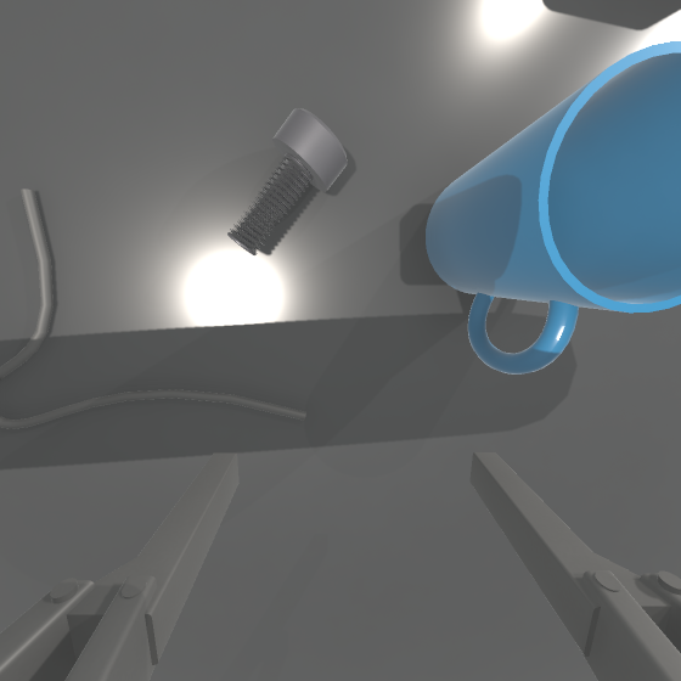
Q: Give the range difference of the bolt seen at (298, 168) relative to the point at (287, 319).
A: Around -1.7 inches
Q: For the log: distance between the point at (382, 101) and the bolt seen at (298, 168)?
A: Around 2.8 inches
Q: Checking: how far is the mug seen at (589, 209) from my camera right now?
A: Around 6.5 inches
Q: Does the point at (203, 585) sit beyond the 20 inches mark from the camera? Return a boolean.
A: False
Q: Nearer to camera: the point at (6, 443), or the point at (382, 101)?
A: The point at (382, 101)
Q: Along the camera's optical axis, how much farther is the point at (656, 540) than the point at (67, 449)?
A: Around 1.6 inches
